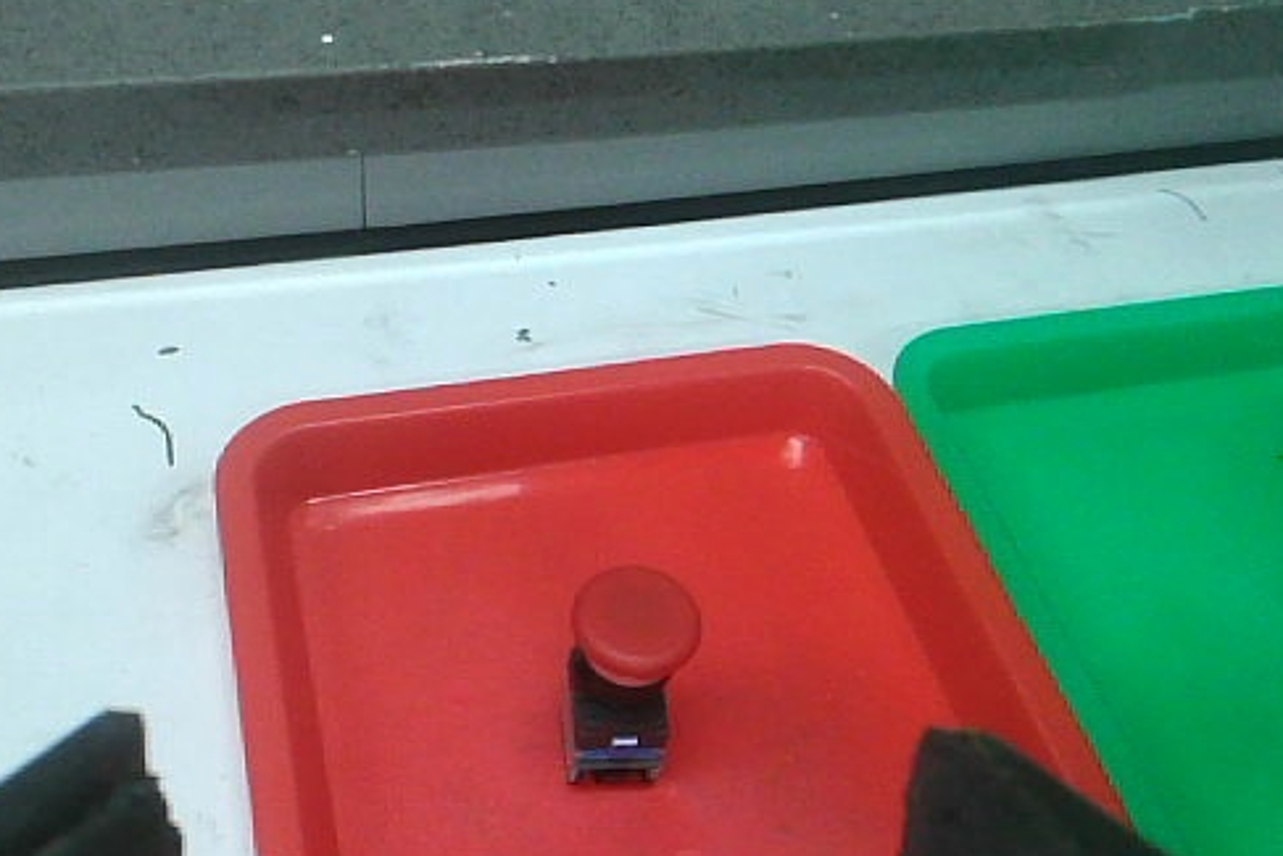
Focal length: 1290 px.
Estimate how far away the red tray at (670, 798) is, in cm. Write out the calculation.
Actual size ≈ 25.9 cm
Edges: (260, 846), (1089, 750)
Size in pixels = √((1089 - 260)² + (846 - 750)²) = 835 px
Distance = focal length · actual size / size in pixels = 1290 · 25.9 / 835 = 40.0 cm
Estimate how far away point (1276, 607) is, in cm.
49.1
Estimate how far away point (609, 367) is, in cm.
50.2
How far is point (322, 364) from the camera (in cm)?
53.3
